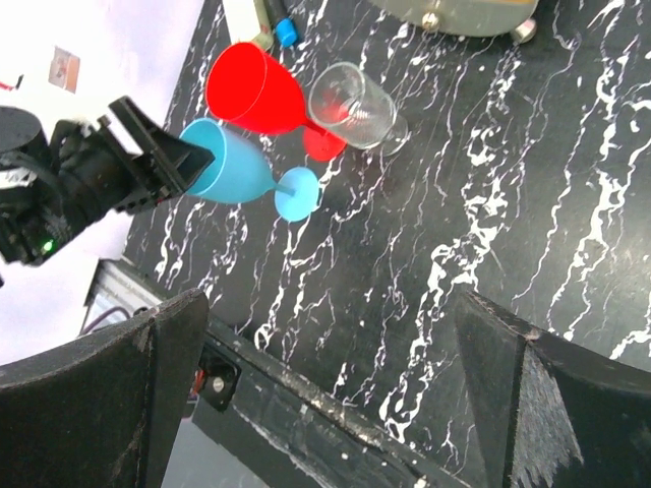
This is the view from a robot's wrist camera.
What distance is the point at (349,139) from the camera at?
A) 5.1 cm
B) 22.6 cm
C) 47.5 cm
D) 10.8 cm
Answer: C)
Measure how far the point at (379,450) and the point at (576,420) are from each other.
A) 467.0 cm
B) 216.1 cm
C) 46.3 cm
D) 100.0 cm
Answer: C)
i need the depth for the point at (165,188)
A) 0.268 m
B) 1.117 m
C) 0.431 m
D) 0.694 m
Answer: C)
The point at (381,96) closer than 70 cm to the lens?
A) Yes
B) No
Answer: A)
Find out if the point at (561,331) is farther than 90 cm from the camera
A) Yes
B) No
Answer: B)
